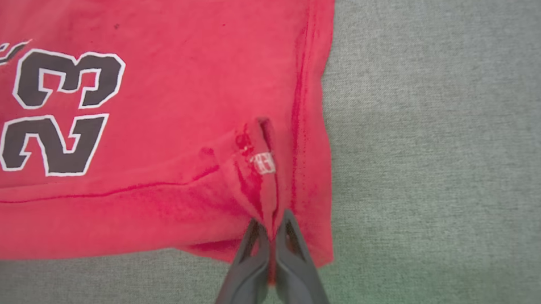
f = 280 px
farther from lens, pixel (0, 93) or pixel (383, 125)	pixel (0, 93)
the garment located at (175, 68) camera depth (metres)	0.184
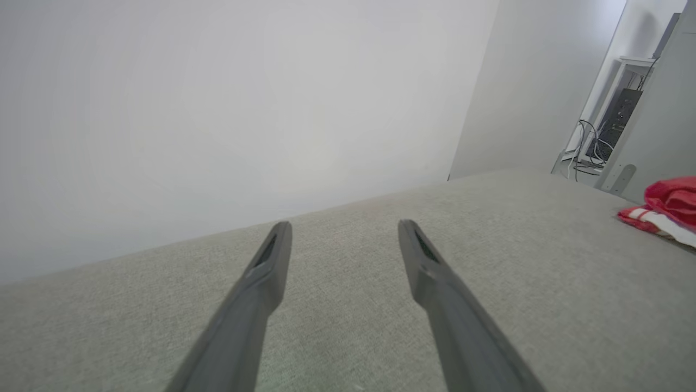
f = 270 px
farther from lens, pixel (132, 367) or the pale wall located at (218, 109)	pale wall located at (218, 109)
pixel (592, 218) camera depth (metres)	0.353
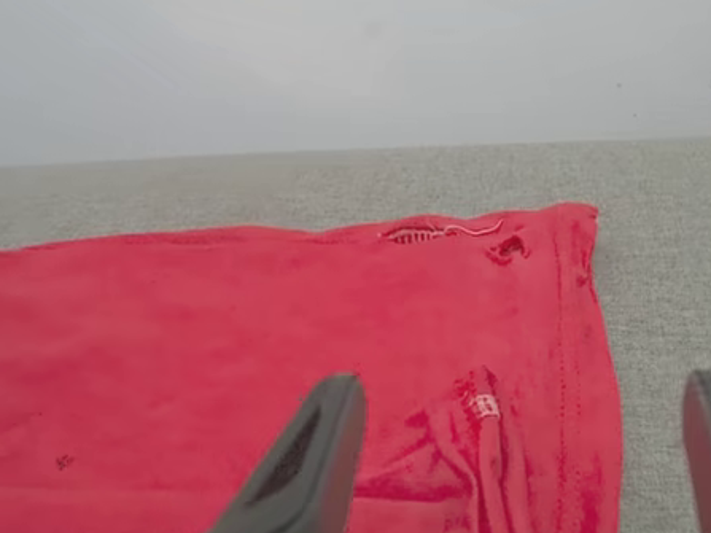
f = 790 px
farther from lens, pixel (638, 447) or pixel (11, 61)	pixel (11, 61)
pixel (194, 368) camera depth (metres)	0.272
